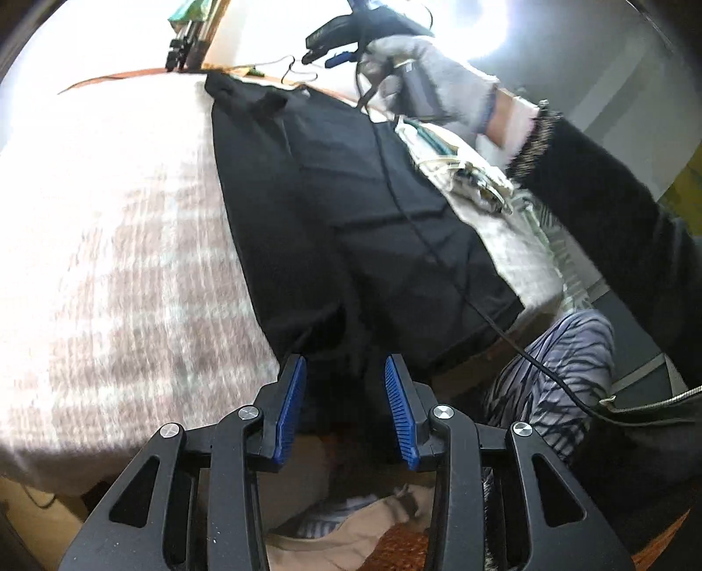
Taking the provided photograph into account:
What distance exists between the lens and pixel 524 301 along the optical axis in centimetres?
36.0

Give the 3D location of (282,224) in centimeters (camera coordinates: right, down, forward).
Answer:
(-4.9, -5.2, 20.2)

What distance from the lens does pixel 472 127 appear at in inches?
8.00

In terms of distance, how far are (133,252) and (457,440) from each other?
0.648 feet

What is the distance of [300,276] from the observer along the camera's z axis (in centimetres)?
18.3

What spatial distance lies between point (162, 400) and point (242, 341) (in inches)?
2.29

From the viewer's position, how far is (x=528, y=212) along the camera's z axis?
0.718 metres

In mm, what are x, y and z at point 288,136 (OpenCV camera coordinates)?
(-69, -187, 284)

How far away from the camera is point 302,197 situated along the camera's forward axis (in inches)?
9.07

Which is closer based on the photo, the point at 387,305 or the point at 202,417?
the point at 202,417

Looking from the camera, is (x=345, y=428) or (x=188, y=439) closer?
(x=188, y=439)

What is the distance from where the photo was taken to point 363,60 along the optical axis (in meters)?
0.220

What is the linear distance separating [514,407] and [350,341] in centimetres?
30.5

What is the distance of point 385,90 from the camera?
0.735ft

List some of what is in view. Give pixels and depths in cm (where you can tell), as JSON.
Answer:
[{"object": "beige checked blanket", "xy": [109, 263]}, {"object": "black garment", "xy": [351, 219], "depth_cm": 24.0}]

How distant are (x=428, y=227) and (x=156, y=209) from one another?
275mm

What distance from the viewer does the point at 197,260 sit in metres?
0.158

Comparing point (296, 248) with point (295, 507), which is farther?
point (295, 507)
